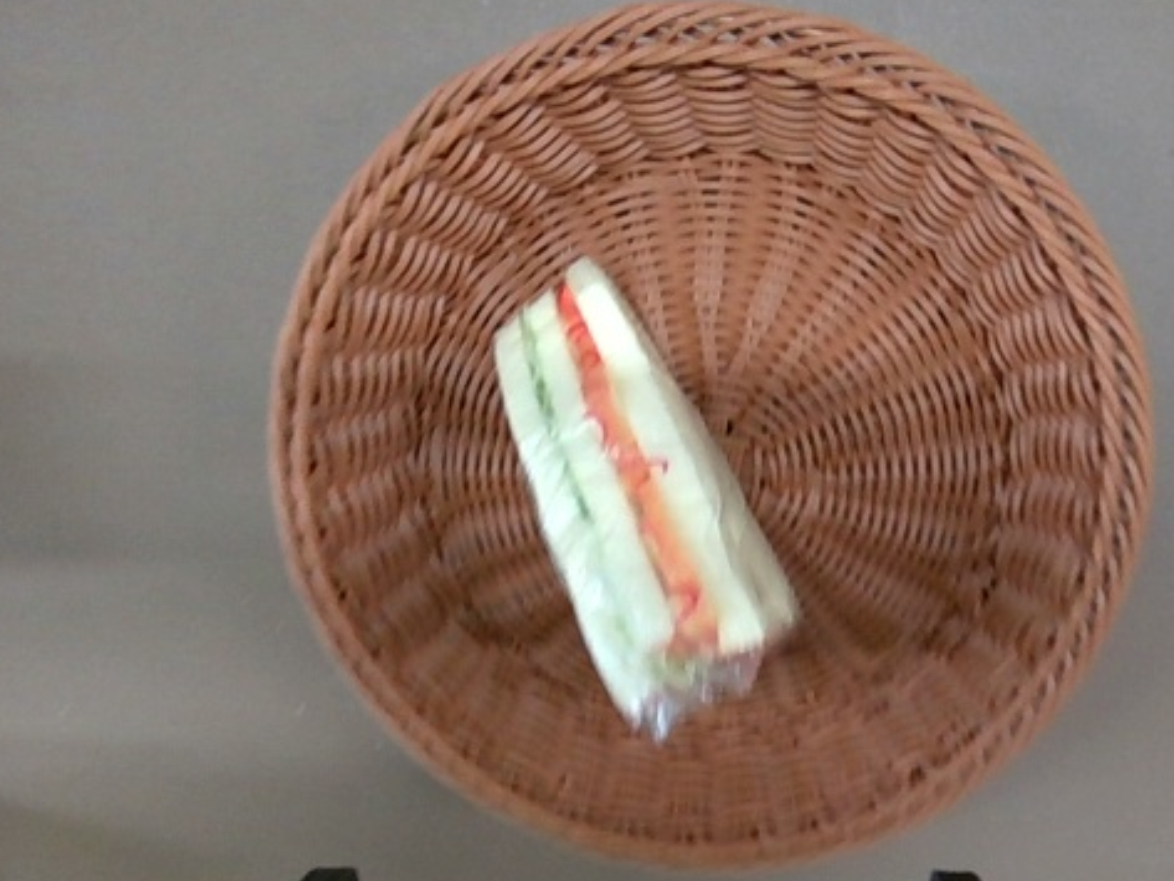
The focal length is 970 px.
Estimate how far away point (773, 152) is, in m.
0.326
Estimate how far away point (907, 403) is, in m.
0.353
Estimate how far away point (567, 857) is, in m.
0.435
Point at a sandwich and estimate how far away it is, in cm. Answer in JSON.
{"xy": [639, 534], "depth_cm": 27.6}
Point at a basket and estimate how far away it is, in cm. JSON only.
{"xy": [991, 465], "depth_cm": 35.9}
